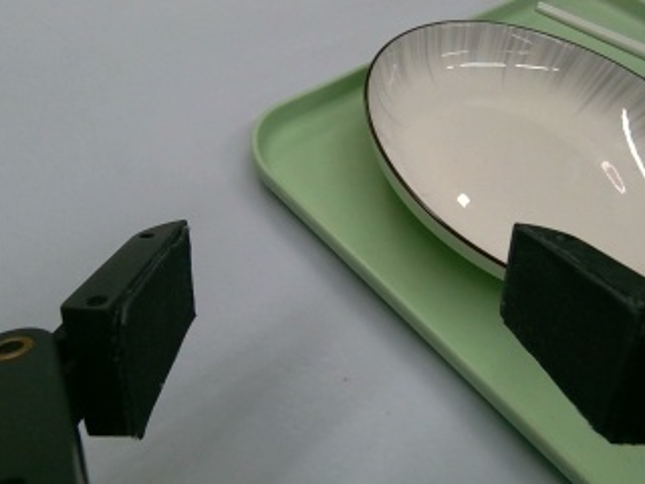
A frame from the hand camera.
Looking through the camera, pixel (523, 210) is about 217 millimeters away.
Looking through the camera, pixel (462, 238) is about 164 millimeters away.
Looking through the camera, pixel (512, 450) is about 153 millimeters away.
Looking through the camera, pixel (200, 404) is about 142 millimeters away.
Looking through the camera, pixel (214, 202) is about 189 millimeters away.
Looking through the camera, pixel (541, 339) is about 90 millimeters away.
